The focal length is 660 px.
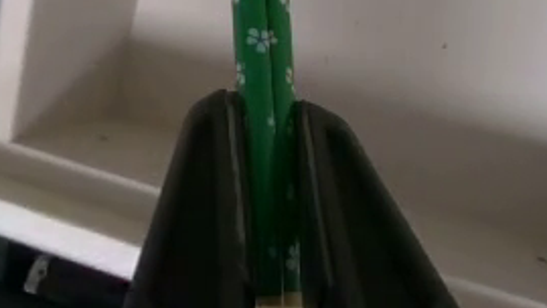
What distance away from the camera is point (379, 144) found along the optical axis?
0.447 metres

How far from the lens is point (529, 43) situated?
0.427 metres

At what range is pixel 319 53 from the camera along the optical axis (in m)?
0.447

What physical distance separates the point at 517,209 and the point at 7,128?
31.4 cm

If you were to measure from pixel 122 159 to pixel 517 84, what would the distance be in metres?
0.250

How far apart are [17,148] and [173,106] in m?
0.141

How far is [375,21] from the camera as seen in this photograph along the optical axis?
1.439 ft

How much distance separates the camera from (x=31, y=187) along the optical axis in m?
0.338

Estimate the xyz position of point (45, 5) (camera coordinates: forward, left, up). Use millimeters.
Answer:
(343, 122, 80)

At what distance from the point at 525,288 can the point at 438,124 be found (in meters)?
0.142

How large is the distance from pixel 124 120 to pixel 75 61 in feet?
0.250

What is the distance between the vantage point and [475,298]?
1.018 feet

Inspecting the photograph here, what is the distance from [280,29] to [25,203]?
232 millimetres

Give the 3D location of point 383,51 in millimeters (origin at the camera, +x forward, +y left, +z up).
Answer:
(440, -71, 67)

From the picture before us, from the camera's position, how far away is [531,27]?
426 millimetres

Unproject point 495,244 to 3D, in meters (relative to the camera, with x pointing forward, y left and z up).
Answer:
(0.389, -0.124, -0.051)

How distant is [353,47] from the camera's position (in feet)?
1.454

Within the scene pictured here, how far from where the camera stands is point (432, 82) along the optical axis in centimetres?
43.8
